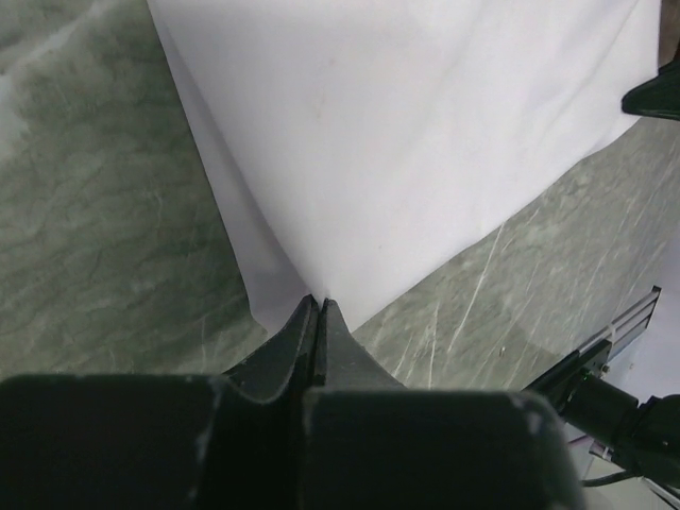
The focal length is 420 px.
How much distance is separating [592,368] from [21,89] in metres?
0.587

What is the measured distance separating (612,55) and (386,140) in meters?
0.161

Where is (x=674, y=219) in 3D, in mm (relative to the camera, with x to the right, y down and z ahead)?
(445, -51, 545)

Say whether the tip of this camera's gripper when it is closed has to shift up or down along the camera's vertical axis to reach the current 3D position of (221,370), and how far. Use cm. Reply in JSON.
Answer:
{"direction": "down", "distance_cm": 2.8}

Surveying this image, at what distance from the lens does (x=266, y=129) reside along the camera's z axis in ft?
0.440

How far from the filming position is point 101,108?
0.113 meters

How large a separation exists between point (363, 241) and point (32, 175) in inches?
4.35

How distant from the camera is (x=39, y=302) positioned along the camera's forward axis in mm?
120

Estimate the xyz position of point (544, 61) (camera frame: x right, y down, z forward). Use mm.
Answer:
(102, -98, 204)

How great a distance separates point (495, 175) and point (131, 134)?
0.166 meters

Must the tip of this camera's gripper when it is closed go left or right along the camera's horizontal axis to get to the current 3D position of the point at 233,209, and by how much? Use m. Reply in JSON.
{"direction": "left", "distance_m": 0.031}

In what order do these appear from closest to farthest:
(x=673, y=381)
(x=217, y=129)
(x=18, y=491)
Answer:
(x=18, y=491)
(x=217, y=129)
(x=673, y=381)

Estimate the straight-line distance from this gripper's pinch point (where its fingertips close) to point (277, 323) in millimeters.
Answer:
32

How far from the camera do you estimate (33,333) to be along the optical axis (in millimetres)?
122

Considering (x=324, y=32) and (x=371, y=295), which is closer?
(x=324, y=32)

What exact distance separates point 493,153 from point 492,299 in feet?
0.419

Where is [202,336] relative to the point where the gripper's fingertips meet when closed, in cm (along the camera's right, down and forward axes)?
(-4.6, 1.2, 0.9)

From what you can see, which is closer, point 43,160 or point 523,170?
point 43,160

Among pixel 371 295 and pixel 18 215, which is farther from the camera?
pixel 371 295

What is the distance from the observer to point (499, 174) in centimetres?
21.1

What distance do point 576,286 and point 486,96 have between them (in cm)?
28.2

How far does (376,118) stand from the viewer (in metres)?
0.156

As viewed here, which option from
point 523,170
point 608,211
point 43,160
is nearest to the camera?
point 43,160

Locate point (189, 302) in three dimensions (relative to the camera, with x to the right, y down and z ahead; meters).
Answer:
(-0.054, 0.016, 0.150)

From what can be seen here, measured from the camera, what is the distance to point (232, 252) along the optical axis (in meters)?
0.154

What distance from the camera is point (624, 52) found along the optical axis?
0.746 ft

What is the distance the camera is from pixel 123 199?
0.124m
